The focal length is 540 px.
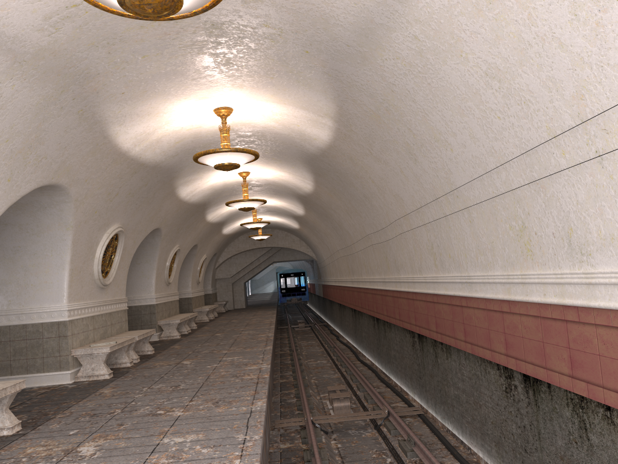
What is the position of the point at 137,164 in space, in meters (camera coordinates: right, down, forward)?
(-2.89, -1.15, 9.03)

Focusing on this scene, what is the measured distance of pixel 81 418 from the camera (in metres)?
5.87

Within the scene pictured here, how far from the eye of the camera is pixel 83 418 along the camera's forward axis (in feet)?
19.3

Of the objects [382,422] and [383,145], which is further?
[382,422]

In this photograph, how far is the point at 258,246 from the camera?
1073 inches

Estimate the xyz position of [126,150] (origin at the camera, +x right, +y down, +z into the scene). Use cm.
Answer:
(-280, -125, 821)

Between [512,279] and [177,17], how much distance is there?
368cm

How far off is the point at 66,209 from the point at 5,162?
224cm

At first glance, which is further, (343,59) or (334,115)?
(334,115)

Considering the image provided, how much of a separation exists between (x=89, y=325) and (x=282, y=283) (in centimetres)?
2997

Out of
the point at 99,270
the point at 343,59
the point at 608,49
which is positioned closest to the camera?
the point at 608,49

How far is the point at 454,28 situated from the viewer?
403 cm

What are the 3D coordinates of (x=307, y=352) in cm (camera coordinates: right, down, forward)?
(-5, 406, 1803)

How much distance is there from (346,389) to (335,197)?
429 cm

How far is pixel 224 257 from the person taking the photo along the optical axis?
1067 inches

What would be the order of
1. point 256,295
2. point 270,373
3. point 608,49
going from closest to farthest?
point 608,49
point 270,373
point 256,295

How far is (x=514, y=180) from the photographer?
4584mm

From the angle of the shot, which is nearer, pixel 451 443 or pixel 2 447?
pixel 2 447

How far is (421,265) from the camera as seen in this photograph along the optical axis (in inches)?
323

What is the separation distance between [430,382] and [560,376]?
449 cm

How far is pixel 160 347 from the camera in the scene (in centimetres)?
1249

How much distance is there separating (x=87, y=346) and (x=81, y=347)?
0.09m

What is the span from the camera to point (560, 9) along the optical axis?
3.08 m
